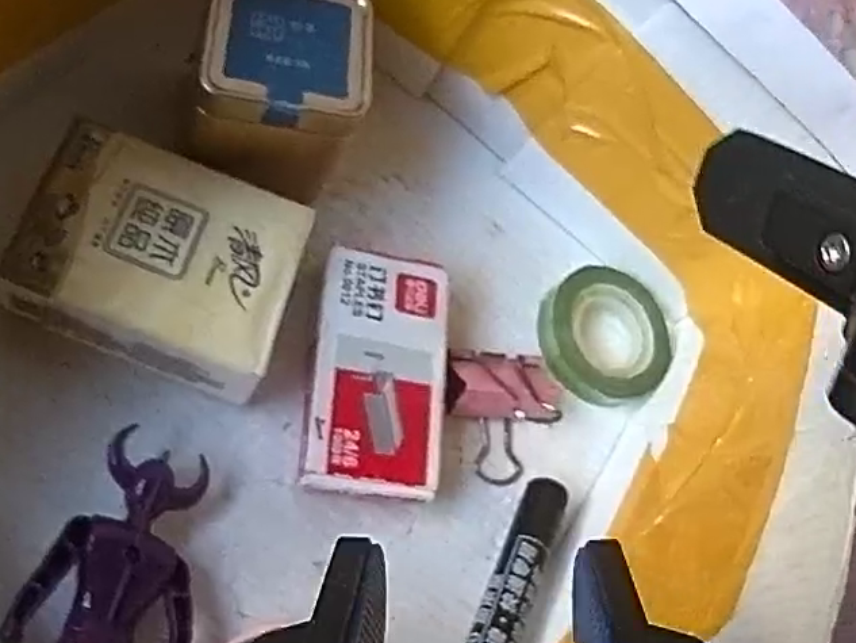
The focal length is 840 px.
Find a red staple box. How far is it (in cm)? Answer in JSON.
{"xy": [382, 372], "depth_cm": 22.9}
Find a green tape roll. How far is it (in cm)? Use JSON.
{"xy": [607, 339], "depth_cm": 28.2}
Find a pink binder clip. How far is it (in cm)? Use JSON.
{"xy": [503, 393], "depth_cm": 25.6}
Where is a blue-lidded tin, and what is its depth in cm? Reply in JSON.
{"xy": [283, 61], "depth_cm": 20.7}
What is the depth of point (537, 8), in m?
0.233
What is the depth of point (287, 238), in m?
0.219
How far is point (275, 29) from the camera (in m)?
0.209
